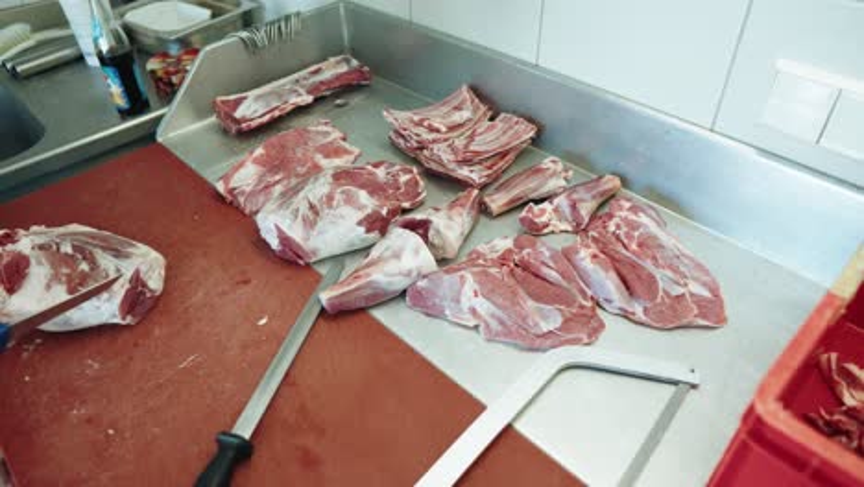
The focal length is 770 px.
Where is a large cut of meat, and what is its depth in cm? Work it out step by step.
Pixel: (512, 296)
Endpoints: (418, 281), (595, 308)
Apparent size = √((595 − 418)² + (308 − 281)²) = 179 px
Actual size ≈ 23.5 cm
Distance from the camera = focal length × actual size ÷ apparent size = 770 × 23.5 ÷ 179 = 101.1 cm
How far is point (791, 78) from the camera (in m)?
0.96
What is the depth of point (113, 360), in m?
0.96
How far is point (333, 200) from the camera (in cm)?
112.3
